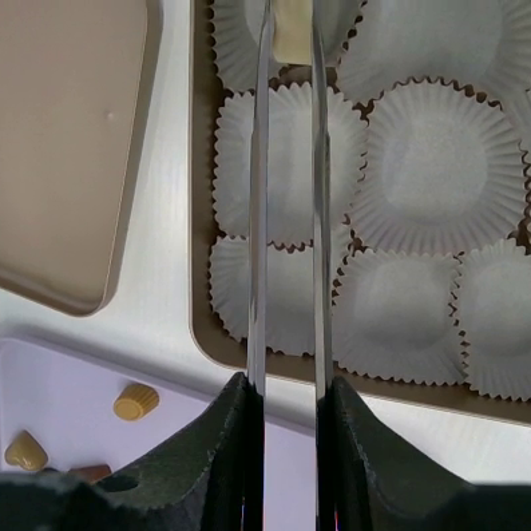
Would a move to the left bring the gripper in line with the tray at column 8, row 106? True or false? True
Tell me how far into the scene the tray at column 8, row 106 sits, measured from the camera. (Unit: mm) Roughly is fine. 277 mm
